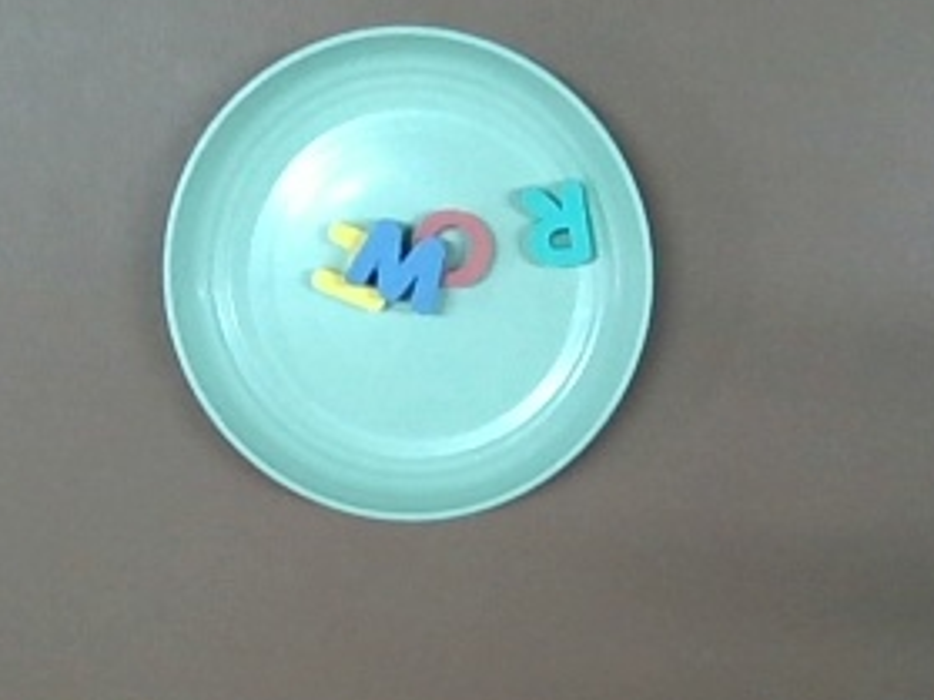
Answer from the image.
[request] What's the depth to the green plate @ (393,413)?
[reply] 55.9 centimeters
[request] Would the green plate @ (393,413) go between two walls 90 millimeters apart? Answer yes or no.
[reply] No
